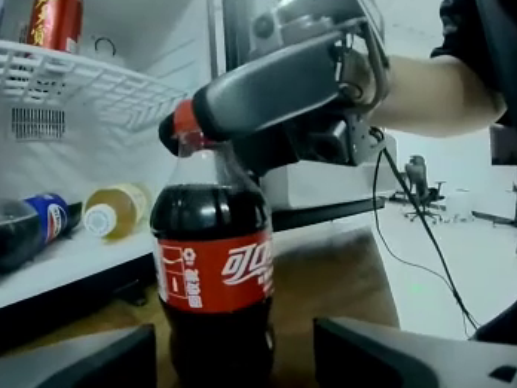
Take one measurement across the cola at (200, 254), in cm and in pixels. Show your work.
Physical size ≈ 4.9 cm
Edges: (154, 258), (270, 249)
Size in pixels = √((270 - 154)² + (258 - 249)²) = 116 px
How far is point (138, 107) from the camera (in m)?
0.39
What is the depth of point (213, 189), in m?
0.09
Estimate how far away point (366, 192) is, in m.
0.39
